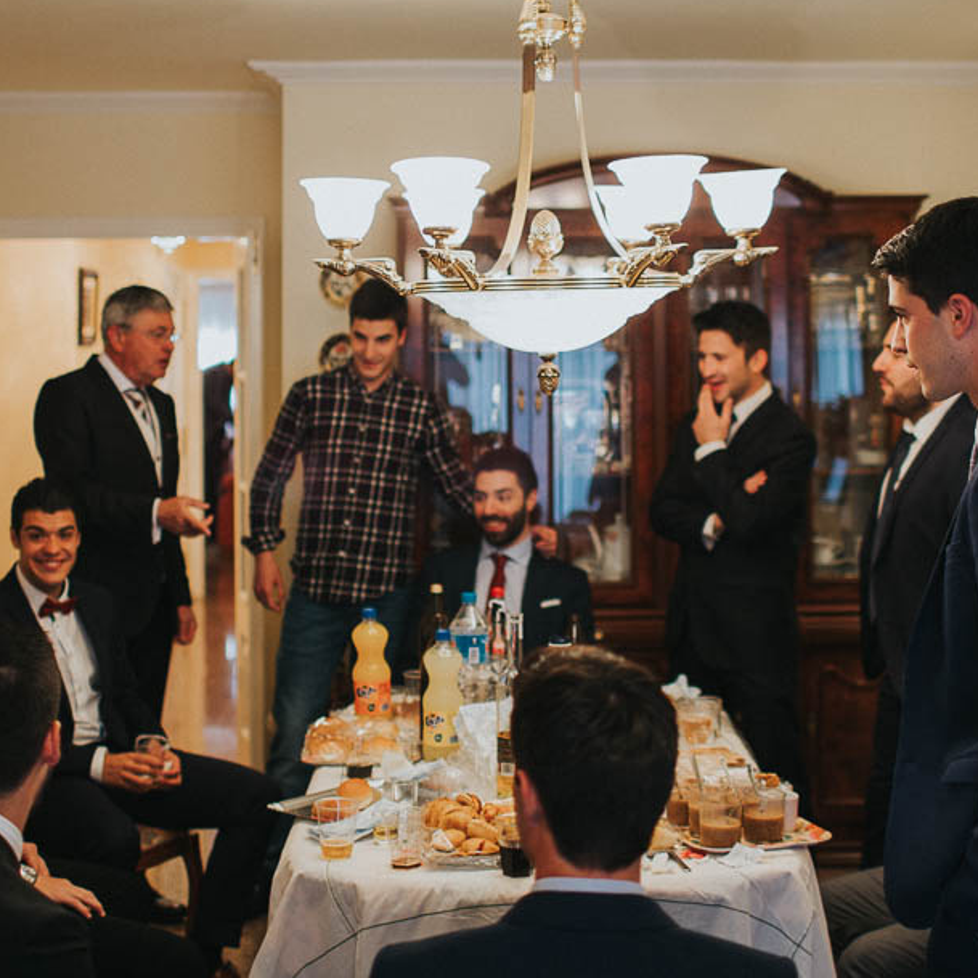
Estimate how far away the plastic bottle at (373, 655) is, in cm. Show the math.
Edge pixels: (369, 606), (373, 717)
True size: about 25.3 cm
Apparent size = sqrt((373 - 369)^2 + (717 - 606)^2) = 111 px
Focal length: about 1330 px
Distance = focal length * true size / apparent size = 1330 * 25.3 / 111 = 303.1 cm
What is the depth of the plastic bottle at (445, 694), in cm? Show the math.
Edge pixels: (444, 628), (441, 758)
True size: about 27.4 cm
Apparent size = sqrt((444 - 441)^2 + (758 - 628)^2) = 130 px
Distance = focal length * true size / apparent size = 1330 * 27.4 / 130 = 280.3 cm
